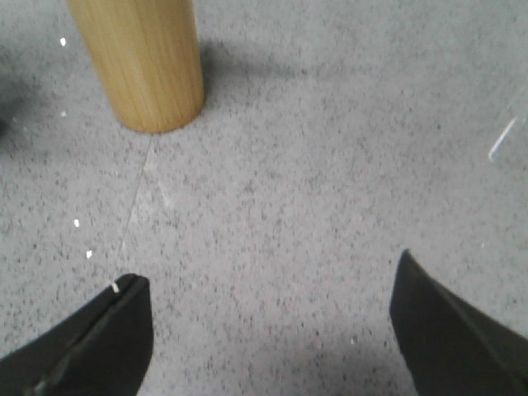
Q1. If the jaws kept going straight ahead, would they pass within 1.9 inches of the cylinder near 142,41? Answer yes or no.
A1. no

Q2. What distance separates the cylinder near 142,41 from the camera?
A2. 10.3 inches

